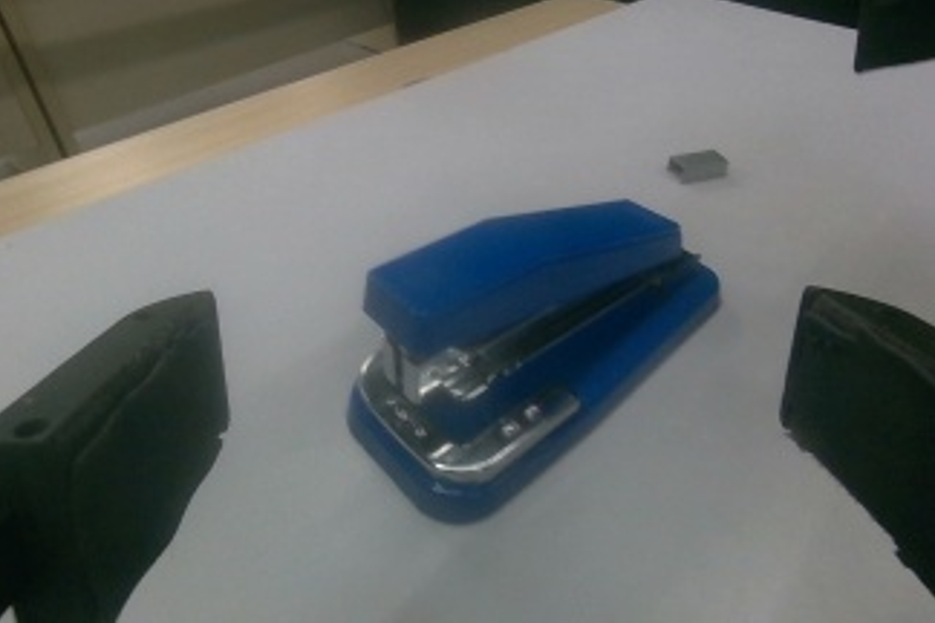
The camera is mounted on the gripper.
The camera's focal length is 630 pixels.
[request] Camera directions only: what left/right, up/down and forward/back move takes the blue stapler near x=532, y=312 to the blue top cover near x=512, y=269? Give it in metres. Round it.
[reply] 0.01 m to the left, then 0.01 m up, then 0.01 m back.
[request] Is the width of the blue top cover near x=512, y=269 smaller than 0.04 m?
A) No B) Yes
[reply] B
